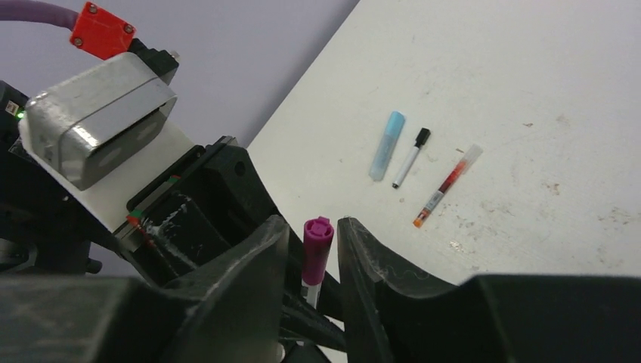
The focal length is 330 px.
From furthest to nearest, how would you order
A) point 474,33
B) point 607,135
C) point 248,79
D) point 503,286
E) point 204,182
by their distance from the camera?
point 248,79 > point 474,33 > point 607,135 > point 204,182 > point 503,286

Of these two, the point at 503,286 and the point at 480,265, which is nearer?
the point at 503,286

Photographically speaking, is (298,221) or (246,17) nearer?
(298,221)

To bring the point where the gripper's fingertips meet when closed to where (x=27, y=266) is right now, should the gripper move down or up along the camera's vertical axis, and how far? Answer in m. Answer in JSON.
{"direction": "down", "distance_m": 0.035}

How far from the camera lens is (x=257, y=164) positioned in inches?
26.63

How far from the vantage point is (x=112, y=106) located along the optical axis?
4.31 inches

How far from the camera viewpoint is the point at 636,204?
353mm

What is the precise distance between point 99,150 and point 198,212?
0.052 meters

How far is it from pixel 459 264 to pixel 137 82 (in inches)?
16.16

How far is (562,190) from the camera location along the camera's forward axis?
39.2 cm

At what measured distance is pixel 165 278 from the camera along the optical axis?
0.163 metres

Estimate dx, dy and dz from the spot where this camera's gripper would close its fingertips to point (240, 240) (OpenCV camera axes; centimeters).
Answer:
(-4.0, 1.4, 3.1)

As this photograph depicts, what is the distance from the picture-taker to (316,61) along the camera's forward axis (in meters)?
0.715

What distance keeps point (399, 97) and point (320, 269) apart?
18.81 inches

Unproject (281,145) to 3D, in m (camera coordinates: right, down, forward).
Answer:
(-0.074, -0.071, 0.664)

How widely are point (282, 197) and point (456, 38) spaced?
413mm

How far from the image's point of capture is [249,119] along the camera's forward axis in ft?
2.324

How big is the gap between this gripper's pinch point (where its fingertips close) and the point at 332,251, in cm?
37.0

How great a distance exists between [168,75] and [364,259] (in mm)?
110

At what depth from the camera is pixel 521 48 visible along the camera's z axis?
0.494 m

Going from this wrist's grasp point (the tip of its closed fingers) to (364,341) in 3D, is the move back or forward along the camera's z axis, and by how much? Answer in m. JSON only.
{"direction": "back", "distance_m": 0.080}

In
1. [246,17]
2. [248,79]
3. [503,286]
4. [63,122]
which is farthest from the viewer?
[248,79]

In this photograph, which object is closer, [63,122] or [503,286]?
[503,286]

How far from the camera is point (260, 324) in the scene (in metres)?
0.075

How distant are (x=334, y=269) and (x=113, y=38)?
0.426 metres

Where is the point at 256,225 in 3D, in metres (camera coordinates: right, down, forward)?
(-0.033, 0.024, 0.175)

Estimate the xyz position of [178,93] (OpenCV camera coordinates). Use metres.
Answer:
(-0.251, -0.157, 0.588)
